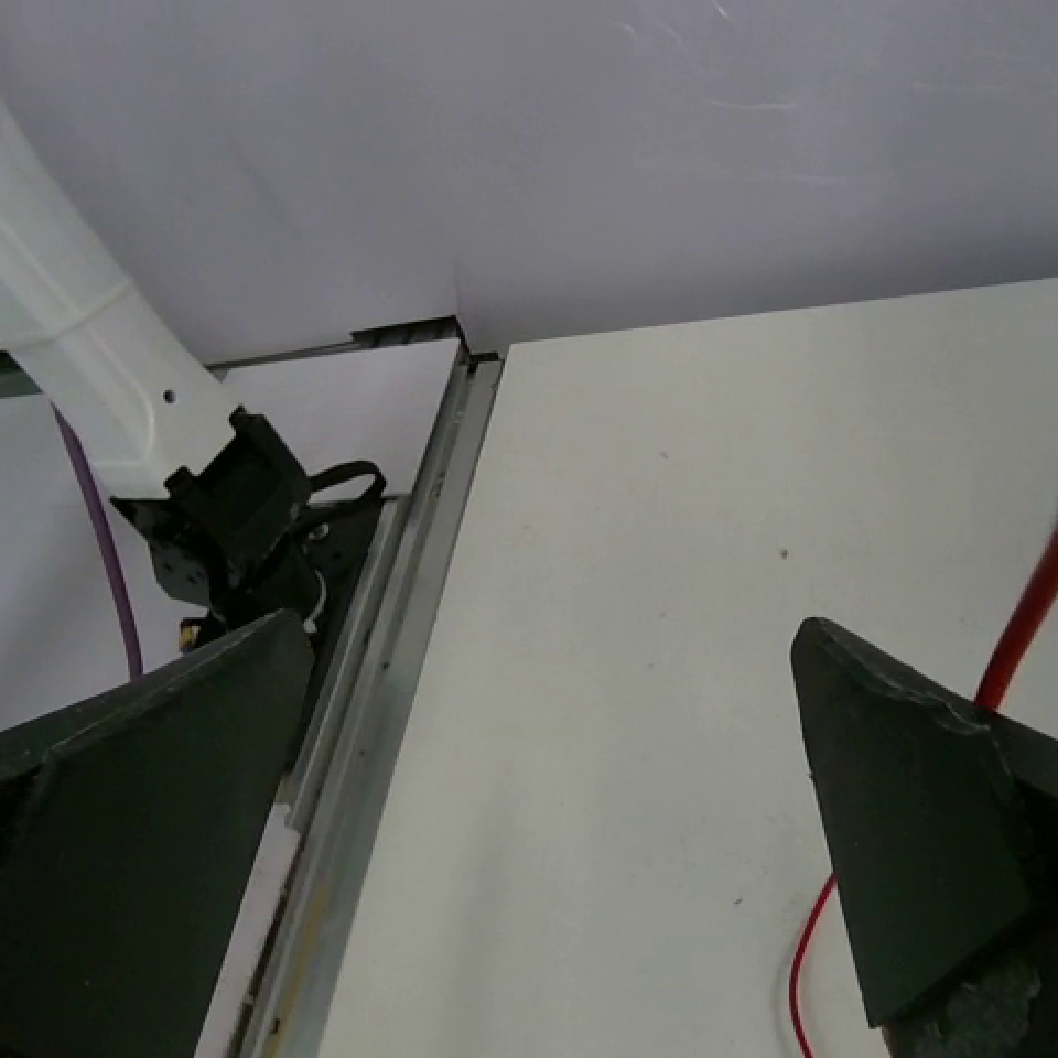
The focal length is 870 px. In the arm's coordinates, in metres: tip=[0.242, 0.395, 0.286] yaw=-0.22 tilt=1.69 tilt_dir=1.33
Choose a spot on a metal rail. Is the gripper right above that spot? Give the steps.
Metal rail: at (375, 640)
Where the gripper would land: below the picture
Error right in the picture ≈ -0.174 m
Error up in the picture ≈ 0.242 m
Picture right, in the arm's axes = (cos(yaw), sin(yaw)) = (cos(-0.22), sin(-0.22)) = (0.976, -0.218)
Picture up, in the arm's axes = (-sin(yaw), cos(yaw)) = (0.218, 0.976)
Move = error right · picture right + error up · picture up = -0.174 · (0.976, -0.218) + 0.242 · (0.218, 0.976) = (-0.117, 0.274) m
Target = tip + move = (0.242, 0.395) + (-0.117, 0.274) = (0.125, 0.669) m
Length of the move = √((-0.117)² + 0.274²) = 0.298 m
Lined up (within 0.02 m)? 0.298 ≥ 0.02, so no
